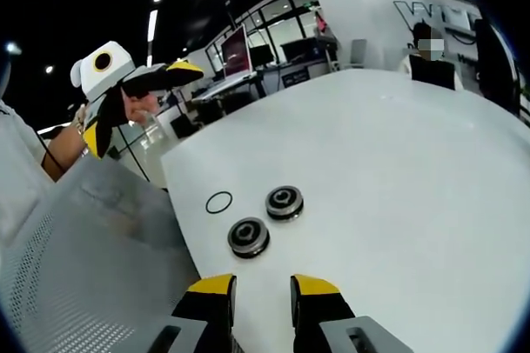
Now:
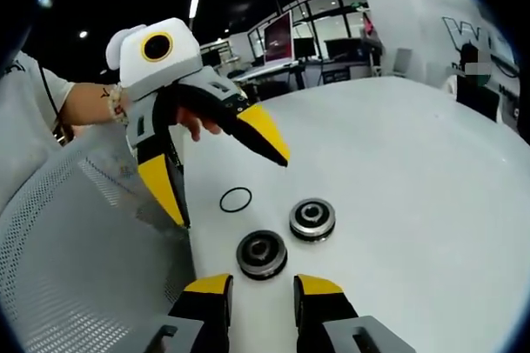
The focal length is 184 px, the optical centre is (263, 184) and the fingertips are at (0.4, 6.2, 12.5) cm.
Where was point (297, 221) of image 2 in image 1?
[271, 205]
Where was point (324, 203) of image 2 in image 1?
[292, 188]
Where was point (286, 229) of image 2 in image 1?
[264, 213]
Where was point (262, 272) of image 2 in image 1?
[251, 249]
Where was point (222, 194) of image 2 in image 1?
[206, 200]
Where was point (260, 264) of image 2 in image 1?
[248, 243]
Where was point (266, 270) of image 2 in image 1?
[254, 247]
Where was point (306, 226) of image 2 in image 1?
[279, 207]
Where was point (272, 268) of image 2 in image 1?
[259, 244]
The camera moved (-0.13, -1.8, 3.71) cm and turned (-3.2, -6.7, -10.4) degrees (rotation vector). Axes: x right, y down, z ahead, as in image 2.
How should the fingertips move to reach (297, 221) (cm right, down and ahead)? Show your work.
Same point in image 1: (271, 205)
Lens distortion: small
With the camera's turn undone = (271, 205) rotated by (3.2, 6.7, 10.4) degrees = (290, 198)
Shift in y = 198 - 221 = -23 px
Pixels from centre = 198 - 184 = 14 px
Depth = (focal length * move down - pixels from centre * move ahead) / shift = (184 * (-1.8) - 14 * 3.71) / (-23) = (-331.2 - 51.94) / (-23) = -383.14 / (-23) = 16.7 cm
Right of the camera = (x - centre x) * depth / focal length = (297 - 263) * 16.7 / 184 = 3.1 cm
Down from the camera = (y - centre y) * depth / focal length = (221 - 184) * 16.7 / 184 = 3.4 cm
From the fingertips = (right, down, depth) - fingertips = (3.1, 3.4, 16.7) - (0.4, 6.2, 12.5) = (2.7, -2.8, 4.2) cm
Between the fingers? no
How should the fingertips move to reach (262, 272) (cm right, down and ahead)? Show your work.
Same point in image 1: (251, 249)
Lens distortion: too large to triangulate
Depth: about 13.2 cm
Right of the camera: about -0.1 cm
Down from the camera: about 6.8 cm
From the fingertips = (right, down, depth) - fingertips = (-0.1, 6.8, 13.2) - (0.4, 6.2, 12.5) = (-0.5, 0.6, 0.7) cm
Between the fingers? maybe
